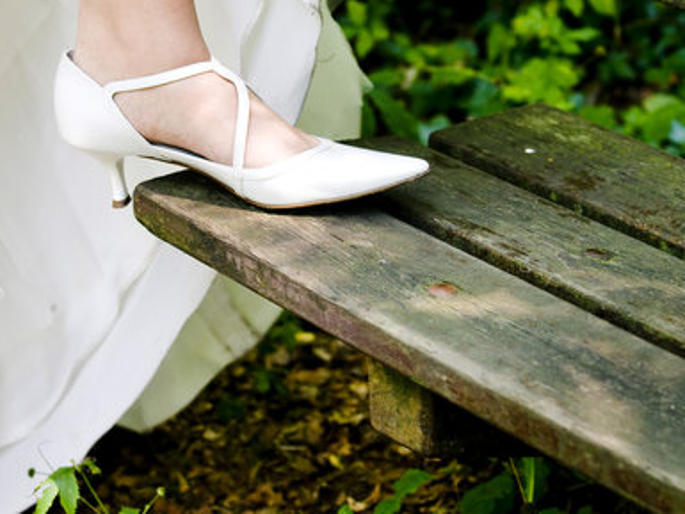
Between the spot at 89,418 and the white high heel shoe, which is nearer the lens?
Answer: the white high heel shoe
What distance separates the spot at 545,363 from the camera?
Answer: 1.17 m
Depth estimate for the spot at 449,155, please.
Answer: 1.48 m
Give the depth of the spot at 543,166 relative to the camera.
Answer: 1.45 m
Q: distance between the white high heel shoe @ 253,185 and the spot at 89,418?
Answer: 0.35 m
